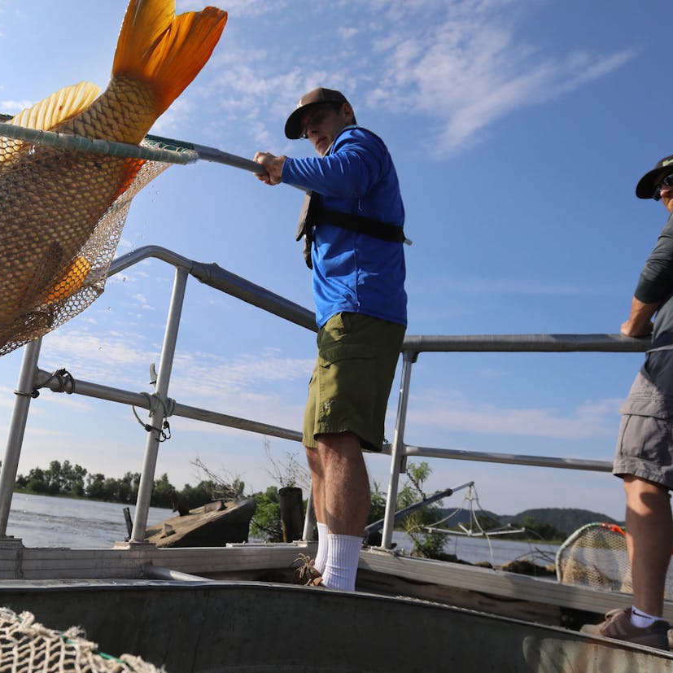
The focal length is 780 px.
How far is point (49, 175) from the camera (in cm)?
218.5
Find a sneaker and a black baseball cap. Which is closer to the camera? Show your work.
Sneaker: pixel (630, 631), depth ≈ 251.3 cm
Black baseball cap: pixel (666, 167), depth ≈ 307.0 cm
Compare the depths: 251.3 < 307.0
Closer: sneaker
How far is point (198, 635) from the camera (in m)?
1.915
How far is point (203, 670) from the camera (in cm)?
192.1
